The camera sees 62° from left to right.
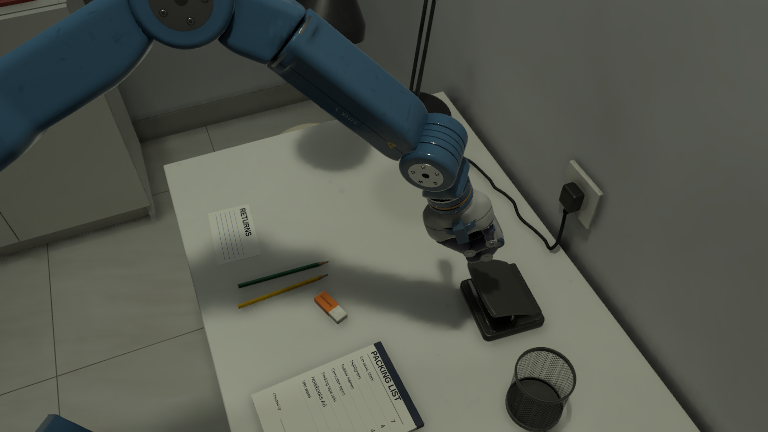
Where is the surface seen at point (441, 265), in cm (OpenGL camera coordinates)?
(9.9, -8.6, -110.1)

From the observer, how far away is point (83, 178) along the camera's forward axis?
6.248 ft

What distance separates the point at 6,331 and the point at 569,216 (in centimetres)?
165.2

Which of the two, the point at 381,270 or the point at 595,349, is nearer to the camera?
the point at 595,349

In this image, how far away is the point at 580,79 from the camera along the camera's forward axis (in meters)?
0.951

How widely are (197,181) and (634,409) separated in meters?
0.866

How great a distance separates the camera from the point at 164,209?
7.138 feet

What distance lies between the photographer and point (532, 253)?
1.117 m

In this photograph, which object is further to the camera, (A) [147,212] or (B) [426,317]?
(A) [147,212]

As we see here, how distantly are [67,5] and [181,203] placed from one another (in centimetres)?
72.3

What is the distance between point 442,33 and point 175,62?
1225mm

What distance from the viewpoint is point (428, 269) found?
3.595 feet

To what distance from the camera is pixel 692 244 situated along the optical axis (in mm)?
827

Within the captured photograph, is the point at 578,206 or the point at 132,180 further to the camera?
the point at 132,180

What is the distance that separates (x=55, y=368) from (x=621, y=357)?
152.9cm

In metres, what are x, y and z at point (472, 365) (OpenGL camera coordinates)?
(0.136, -0.229, -0.975)

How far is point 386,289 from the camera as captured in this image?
1069mm

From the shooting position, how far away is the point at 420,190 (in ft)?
4.002

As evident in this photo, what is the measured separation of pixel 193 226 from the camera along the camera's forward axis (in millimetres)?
1164

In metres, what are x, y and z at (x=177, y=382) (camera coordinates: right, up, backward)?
(-0.568, -0.458, -1.752)

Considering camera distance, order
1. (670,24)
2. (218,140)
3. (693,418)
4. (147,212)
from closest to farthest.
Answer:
(670,24), (693,418), (147,212), (218,140)

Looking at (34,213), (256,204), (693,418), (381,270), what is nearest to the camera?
(693,418)

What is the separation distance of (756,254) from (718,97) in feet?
0.609
